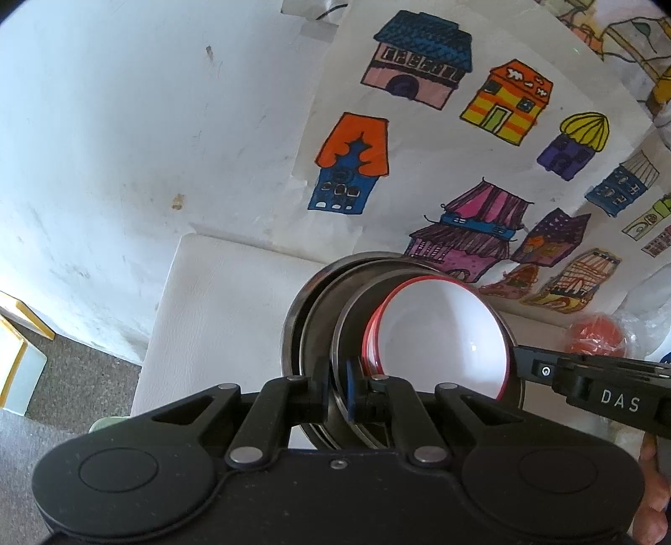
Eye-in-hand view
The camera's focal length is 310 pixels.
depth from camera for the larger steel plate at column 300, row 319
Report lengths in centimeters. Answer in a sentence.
Relative to the camera, the larger steel plate at column 300, row 319 sits at a depth of 18.7 cm.

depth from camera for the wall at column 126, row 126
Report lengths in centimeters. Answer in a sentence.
Relative to the camera, the wall at column 126, row 126 sits at a depth of 15.3 cm.

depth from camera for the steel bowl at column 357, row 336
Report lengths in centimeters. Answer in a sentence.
Relative to the camera, the steel bowl at column 357, row 336 sits at a depth of 15.3 cm.

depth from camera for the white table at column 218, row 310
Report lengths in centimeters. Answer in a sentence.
Relative to the camera, the white table at column 218, row 310 sits at a depth of 21.1 cm.

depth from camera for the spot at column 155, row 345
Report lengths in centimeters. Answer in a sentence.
Relative to the camera, the spot at column 155, row 345 sits at a depth of 18.6 cm.

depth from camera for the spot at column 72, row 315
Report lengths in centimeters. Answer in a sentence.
Relative to the camera, the spot at column 72, row 315 sits at a depth of 47.8 cm.

